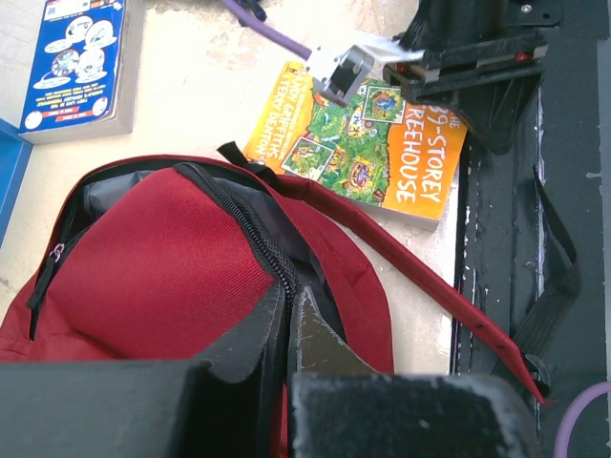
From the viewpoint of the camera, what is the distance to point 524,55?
256 millimetres

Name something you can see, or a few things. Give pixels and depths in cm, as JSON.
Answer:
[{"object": "bag strap", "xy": [420, 277], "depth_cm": 31.6}]

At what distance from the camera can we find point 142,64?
1.487 ft

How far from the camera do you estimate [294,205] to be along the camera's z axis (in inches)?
10.90

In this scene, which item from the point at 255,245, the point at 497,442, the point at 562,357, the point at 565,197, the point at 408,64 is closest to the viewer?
the point at 497,442

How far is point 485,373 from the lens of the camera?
30.3cm

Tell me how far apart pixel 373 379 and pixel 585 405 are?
307 millimetres

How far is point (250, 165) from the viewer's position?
0.329m

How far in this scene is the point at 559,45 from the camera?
365mm

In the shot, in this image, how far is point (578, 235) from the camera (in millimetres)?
315

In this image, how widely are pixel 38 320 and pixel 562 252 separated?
0.442 m

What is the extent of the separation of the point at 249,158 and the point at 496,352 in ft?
0.903

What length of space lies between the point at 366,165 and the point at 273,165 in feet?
0.291

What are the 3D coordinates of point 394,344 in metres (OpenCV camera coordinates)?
(0.072, 0.098, 0.322)

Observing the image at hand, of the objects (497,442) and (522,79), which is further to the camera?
(522,79)

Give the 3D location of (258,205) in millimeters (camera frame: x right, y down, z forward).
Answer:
(-38, -19, 263)

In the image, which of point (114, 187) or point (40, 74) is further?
point (40, 74)

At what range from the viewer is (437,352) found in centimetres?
31.5
